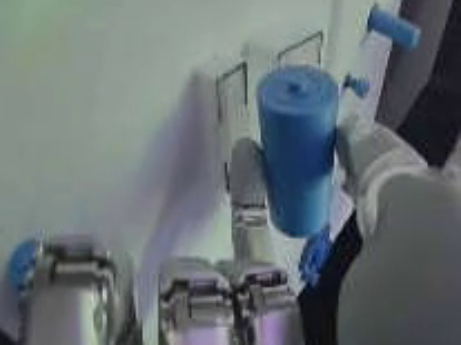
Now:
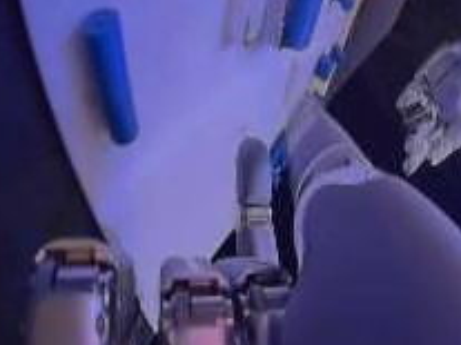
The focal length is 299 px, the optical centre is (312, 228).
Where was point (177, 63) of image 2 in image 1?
[150, 240]
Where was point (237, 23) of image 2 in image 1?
[218, 168]
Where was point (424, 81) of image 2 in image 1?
out of view
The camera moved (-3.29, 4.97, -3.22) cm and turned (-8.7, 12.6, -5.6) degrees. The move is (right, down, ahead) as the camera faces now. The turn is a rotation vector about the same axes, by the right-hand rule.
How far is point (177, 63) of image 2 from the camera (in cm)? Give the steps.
Match in image 1: (150, 240)
Lens distortion: too large to triangulate
Estimated depth ≈ 14.6 cm
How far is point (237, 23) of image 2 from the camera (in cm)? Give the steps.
Match in image 1: (218, 168)
Lens distortion: too large to triangulate
Estimated depth ≈ 17.2 cm
